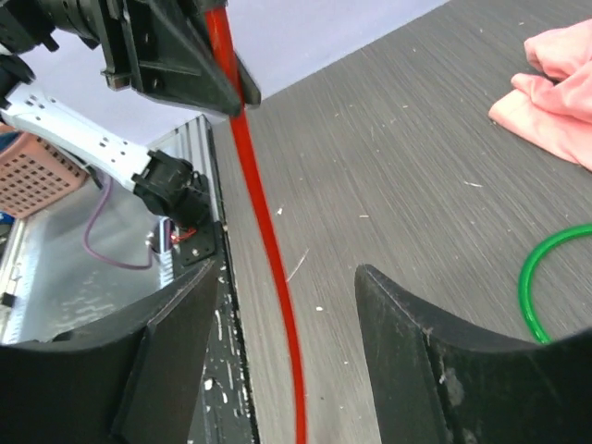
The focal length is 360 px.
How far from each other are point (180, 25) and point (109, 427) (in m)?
0.231

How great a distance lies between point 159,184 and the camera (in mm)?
560

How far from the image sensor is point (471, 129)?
54.4 centimetres

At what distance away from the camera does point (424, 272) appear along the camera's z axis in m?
0.461

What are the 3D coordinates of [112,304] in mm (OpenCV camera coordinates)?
(-322, 142, 650)

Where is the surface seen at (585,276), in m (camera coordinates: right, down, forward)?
(0.318, 0.054, 0.387)

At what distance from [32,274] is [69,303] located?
186 mm

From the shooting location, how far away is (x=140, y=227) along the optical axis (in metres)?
0.740

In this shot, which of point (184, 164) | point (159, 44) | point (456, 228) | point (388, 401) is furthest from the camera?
point (184, 164)

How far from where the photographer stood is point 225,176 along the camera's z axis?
720mm

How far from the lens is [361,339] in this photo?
44.8 cm

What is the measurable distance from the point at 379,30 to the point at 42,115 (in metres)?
0.686

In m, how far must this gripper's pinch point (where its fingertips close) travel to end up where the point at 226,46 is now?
0.160

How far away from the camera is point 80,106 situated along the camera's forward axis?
0.794m

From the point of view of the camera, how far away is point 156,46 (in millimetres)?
245

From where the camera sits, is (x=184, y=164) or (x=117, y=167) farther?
(x=184, y=164)

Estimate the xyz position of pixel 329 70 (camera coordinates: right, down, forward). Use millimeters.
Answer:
(82, -328, 765)

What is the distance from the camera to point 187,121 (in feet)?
2.885

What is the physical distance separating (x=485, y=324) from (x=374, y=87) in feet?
1.537

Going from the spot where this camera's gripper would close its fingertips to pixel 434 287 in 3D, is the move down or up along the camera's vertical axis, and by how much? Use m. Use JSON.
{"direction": "down", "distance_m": 0.057}

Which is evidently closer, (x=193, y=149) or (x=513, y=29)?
(x=513, y=29)

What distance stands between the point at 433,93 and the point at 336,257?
1.099 feet

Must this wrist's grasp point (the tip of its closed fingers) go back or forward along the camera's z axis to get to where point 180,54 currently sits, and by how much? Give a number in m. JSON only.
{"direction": "forward", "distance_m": 0.087}

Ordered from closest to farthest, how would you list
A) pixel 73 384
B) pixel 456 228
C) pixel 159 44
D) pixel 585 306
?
pixel 73 384, pixel 159 44, pixel 585 306, pixel 456 228

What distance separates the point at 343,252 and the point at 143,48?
365 mm

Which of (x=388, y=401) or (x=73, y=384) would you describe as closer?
(x=73, y=384)

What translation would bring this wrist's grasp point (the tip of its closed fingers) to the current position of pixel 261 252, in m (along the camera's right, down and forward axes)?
(-0.045, 0.025, 0.431)
